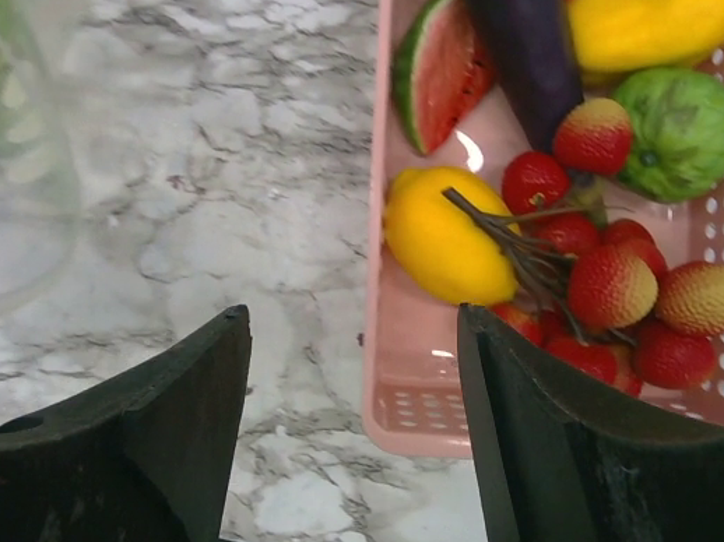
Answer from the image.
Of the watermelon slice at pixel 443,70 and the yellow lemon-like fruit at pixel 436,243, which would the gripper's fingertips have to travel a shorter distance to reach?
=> yellow lemon-like fruit
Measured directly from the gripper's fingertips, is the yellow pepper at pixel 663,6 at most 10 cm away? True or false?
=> false
